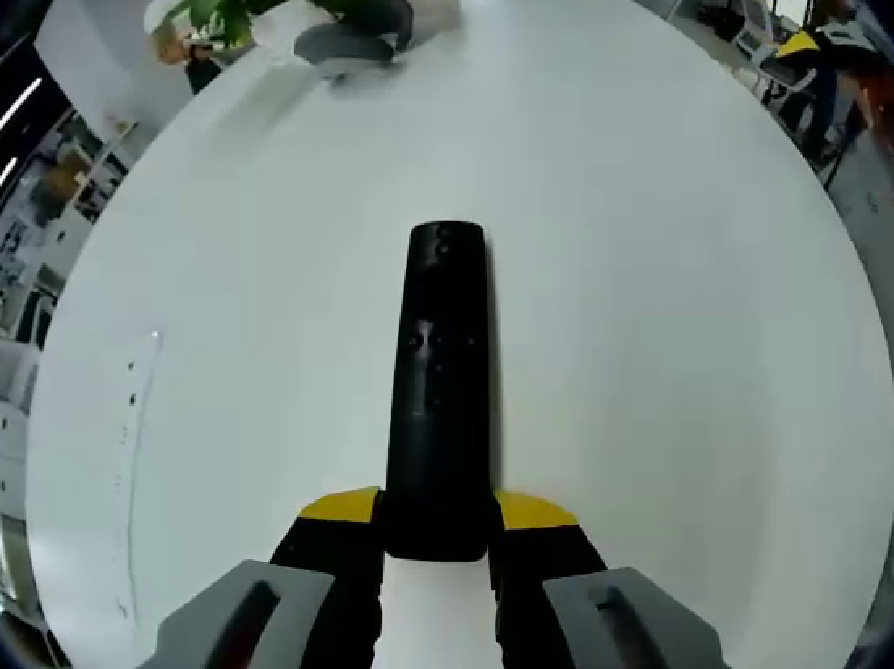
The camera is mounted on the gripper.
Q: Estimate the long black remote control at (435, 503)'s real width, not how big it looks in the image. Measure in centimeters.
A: I'd estimate 3.5 centimeters.
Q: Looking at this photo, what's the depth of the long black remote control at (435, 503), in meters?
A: 0.101 meters.
